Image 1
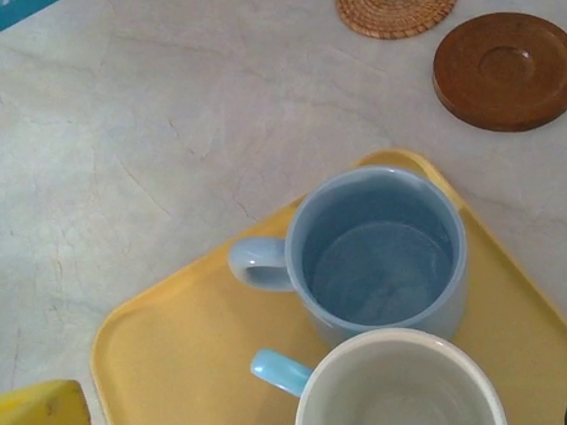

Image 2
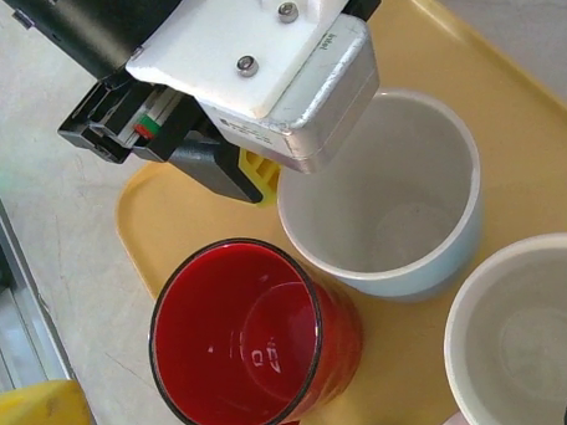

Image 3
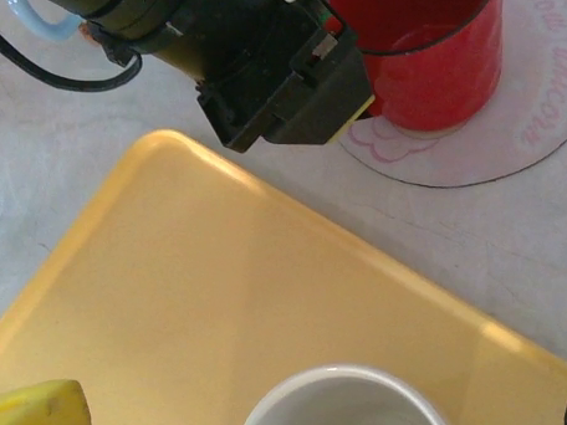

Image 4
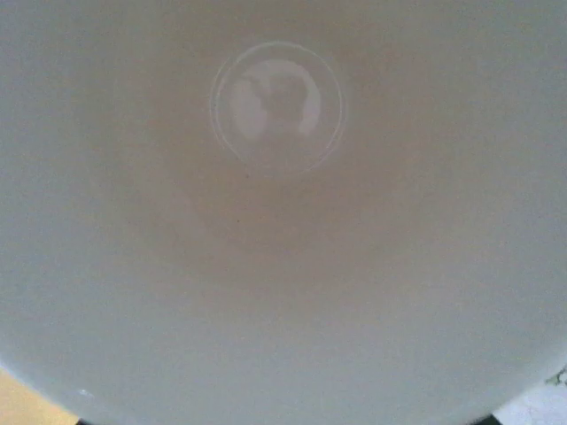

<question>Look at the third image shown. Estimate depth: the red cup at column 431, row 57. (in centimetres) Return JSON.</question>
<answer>{"estimate_cm": 22.6}</answer>
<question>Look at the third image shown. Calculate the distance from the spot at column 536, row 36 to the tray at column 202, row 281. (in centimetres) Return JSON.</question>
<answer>{"estimate_cm": 26.5}</answer>
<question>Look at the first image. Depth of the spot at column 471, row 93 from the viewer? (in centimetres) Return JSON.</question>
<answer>{"estimate_cm": 36.0}</answer>
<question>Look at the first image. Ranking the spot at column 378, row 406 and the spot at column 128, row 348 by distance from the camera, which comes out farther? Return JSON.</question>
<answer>{"estimate": "spot at column 128, row 348"}</answer>
